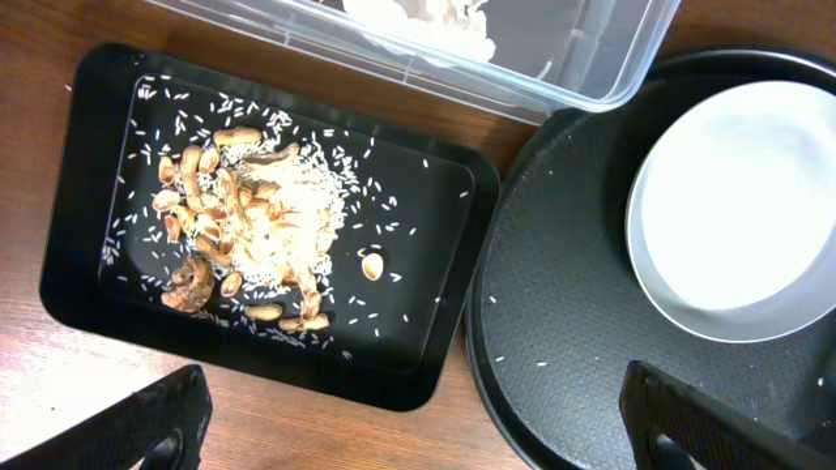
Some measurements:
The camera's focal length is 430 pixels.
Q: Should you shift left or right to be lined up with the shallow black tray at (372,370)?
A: left
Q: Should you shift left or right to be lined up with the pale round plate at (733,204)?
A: right
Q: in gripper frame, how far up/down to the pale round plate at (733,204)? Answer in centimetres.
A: down 4.6
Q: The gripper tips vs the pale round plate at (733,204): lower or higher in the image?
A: lower
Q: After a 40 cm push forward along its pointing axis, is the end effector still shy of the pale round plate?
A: no
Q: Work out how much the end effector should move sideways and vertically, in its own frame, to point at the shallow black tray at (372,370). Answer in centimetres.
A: left 3.6 and down 16.8
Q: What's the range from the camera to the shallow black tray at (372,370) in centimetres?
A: 33.1
